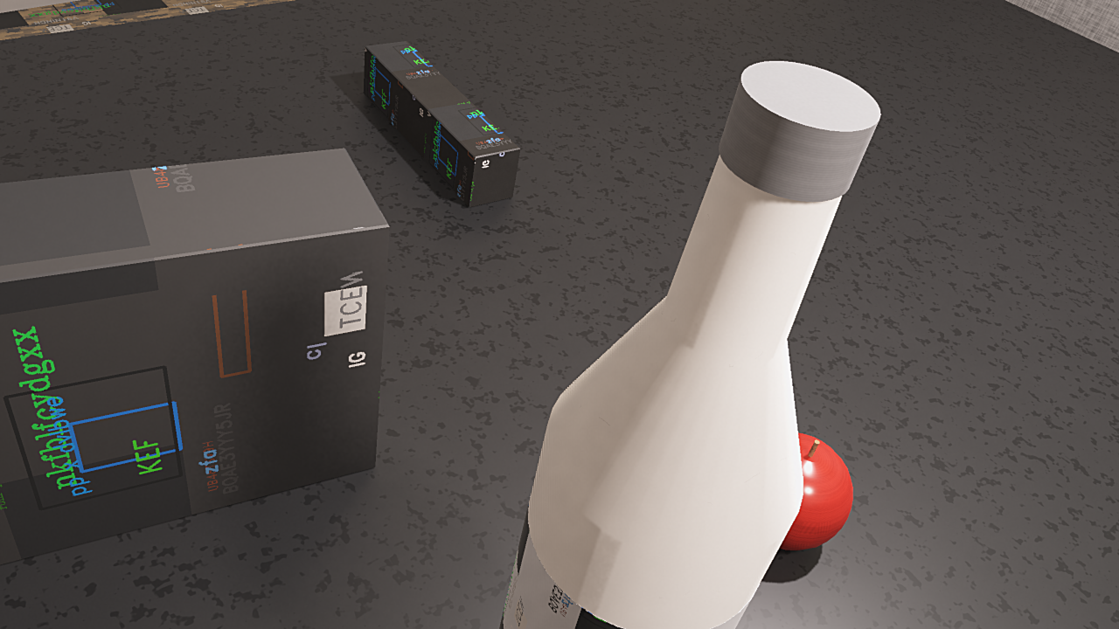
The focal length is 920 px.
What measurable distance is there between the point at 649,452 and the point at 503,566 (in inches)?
9.25

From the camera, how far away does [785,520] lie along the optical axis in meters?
0.25

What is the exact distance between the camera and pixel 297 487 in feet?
1.51

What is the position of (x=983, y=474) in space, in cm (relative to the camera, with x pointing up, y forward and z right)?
(-9.6, 54.9, 25.3)

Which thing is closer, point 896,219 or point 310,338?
point 310,338

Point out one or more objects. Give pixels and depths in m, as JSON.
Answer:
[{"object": "bottle", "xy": [697, 390], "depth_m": 0.226}]

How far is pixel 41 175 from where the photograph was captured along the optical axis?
0.61 m

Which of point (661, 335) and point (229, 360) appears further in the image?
point (229, 360)

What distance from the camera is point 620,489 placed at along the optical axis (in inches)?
9.39

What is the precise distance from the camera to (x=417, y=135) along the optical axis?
70.5cm

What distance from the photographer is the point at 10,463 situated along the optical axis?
1.212 ft

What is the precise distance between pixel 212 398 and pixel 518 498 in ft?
0.54

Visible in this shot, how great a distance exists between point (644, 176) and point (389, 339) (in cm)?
28.6

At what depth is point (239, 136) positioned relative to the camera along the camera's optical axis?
2.258ft

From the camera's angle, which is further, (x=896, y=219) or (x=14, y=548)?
(x=896, y=219)

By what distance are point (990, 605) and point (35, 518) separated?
0.46m

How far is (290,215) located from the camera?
0.37 metres

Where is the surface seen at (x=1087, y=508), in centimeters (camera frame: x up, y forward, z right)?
(-11.5, 54.2, 31.1)
